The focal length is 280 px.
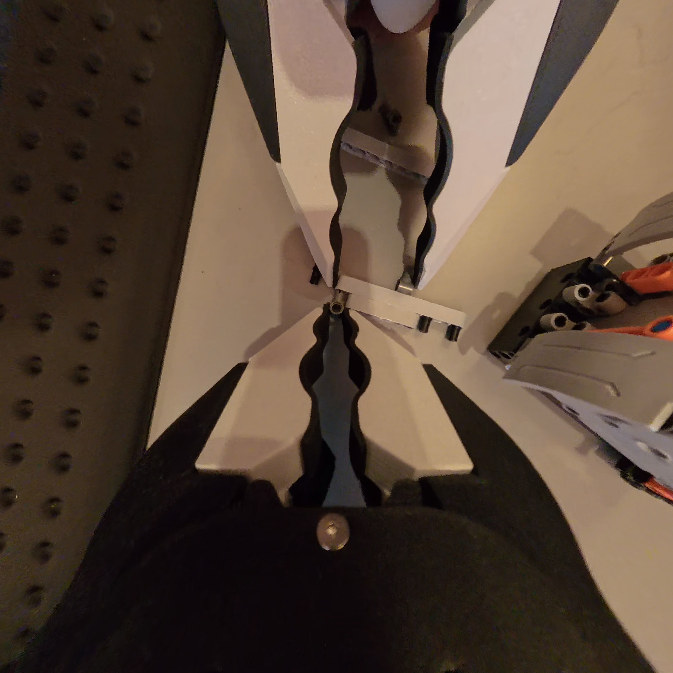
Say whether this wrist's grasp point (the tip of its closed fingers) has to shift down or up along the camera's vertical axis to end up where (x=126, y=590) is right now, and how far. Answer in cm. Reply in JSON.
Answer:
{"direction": "down", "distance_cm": 5.3}

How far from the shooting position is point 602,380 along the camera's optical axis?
0.079 metres

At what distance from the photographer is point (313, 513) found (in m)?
0.052

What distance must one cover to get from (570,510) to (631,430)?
4.39 inches

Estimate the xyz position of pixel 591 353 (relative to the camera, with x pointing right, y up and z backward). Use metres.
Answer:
(0.078, -0.005, -0.086)

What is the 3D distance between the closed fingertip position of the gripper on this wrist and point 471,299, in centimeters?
7.4

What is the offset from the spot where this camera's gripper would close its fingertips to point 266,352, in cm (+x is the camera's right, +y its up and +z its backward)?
(-2.5, -2.0, 5.3)

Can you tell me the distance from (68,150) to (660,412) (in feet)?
0.810

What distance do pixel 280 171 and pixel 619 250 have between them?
135 mm

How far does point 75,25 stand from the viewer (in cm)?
14.0

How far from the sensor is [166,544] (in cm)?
4.7

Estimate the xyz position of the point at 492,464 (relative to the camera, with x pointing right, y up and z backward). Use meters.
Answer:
(0.036, -0.029, -0.065)

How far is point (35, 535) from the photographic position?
0.448 ft

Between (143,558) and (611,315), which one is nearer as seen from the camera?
(143,558)

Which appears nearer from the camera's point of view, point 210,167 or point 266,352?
point 266,352

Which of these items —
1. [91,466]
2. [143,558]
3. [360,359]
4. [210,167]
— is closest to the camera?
[143,558]

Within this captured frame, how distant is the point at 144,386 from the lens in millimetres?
149

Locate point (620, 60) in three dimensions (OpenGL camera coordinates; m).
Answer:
(0.156, 0.151, -0.155)

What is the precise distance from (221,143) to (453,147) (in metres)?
0.131

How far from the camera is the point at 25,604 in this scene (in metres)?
0.136

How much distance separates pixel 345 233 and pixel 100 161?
12.7 cm

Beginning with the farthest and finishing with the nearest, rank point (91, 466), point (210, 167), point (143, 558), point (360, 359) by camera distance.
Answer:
point (210, 167)
point (91, 466)
point (360, 359)
point (143, 558)

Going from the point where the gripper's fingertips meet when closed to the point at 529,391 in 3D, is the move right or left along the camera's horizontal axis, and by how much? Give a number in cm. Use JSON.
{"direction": "right", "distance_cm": 10.5}

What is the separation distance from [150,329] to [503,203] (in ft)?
0.663

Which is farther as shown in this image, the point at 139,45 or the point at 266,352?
the point at 139,45

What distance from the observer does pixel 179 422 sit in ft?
0.242

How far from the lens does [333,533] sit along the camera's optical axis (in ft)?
0.172
